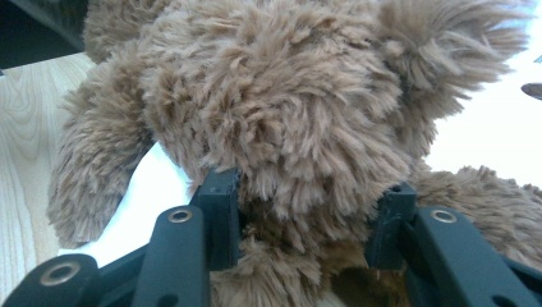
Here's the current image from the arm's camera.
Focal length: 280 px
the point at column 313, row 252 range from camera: 85 millimeters.
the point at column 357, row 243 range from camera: 83 millimeters.
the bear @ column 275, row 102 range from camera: 77 millimeters.
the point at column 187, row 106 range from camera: 87 millimeters.
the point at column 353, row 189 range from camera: 74 millimeters.
